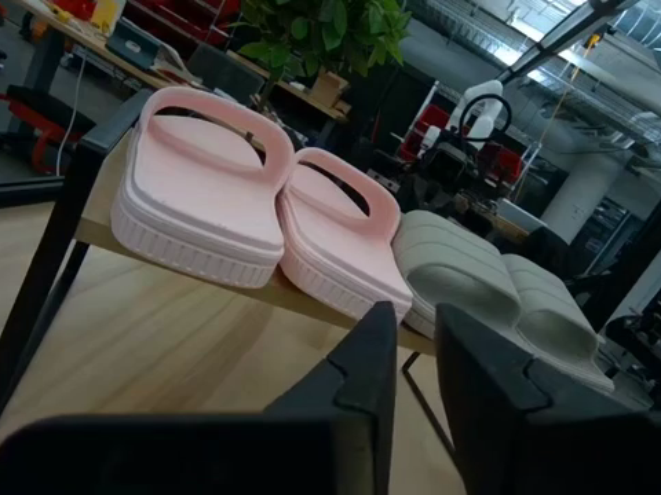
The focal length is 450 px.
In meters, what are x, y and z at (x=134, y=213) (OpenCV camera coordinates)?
(-0.090, -0.016, 0.217)

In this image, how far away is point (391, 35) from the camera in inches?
22.09

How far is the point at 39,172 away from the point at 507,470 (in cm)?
300.1

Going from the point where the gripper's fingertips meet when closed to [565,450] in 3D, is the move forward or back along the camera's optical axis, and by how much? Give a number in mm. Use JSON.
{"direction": "back", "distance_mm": 62}

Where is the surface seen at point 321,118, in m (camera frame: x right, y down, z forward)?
(-0.085, -1.389, 4.863)

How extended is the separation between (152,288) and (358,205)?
9.73 inches

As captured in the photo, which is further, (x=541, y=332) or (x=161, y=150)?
(x=541, y=332)

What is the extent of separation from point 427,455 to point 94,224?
1.235 feet

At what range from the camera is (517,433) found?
5.7 cm

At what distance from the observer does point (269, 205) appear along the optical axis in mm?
285

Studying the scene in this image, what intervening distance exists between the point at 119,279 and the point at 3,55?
340.4cm

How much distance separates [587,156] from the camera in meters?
4.323

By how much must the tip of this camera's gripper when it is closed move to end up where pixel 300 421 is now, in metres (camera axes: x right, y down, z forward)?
(-0.024, -0.006, -0.072)

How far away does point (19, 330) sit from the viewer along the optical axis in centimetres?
23.3

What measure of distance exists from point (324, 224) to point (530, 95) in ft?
15.834

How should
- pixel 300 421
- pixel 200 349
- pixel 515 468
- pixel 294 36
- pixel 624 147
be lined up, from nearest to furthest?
1. pixel 300 421
2. pixel 515 468
3. pixel 200 349
4. pixel 294 36
5. pixel 624 147

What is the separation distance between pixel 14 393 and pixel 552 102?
4.981m

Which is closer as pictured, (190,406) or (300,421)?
(300,421)

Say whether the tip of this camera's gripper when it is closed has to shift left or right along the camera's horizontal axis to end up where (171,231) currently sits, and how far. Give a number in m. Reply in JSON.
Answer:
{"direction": "left", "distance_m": 0.096}

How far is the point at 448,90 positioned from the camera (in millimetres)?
4464

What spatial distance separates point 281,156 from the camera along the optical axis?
1.020 ft

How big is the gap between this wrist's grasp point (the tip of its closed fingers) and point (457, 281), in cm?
20.9

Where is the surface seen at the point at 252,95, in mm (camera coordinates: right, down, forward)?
(-454, -903, 2713)

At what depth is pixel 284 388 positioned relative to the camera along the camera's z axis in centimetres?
42.8

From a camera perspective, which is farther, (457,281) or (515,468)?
(457,281)

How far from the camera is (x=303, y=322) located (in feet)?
1.853

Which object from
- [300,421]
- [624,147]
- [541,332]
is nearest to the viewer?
[300,421]
